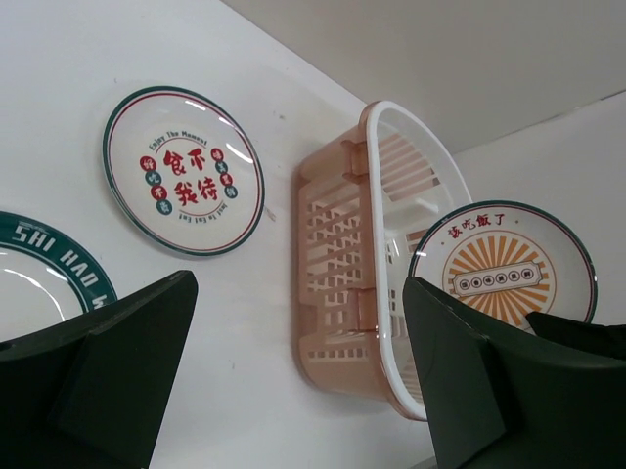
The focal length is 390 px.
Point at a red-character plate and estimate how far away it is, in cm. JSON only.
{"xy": [183, 168], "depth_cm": 44.6}
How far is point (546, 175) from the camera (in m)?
0.874
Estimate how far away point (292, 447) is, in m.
0.473
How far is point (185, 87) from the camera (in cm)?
47.8
